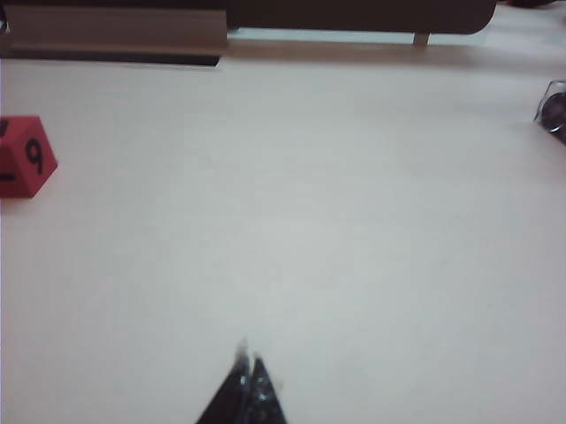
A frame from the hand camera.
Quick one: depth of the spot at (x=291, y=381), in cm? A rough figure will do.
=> 22 centimeters
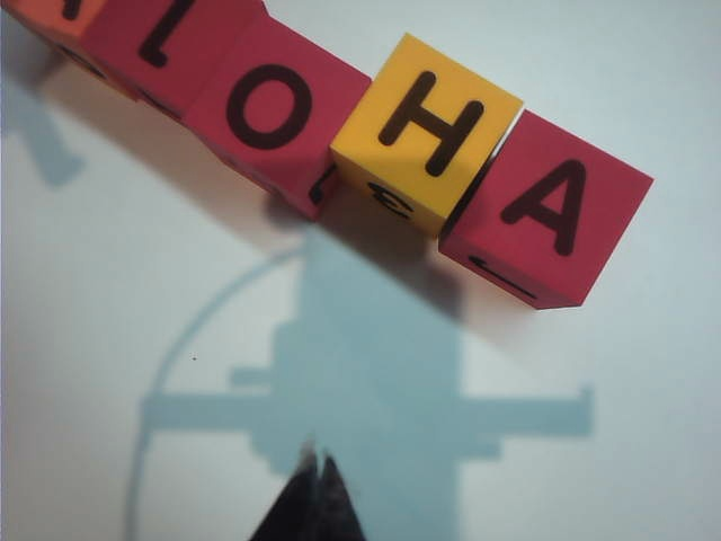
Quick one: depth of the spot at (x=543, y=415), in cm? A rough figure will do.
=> 22 centimeters
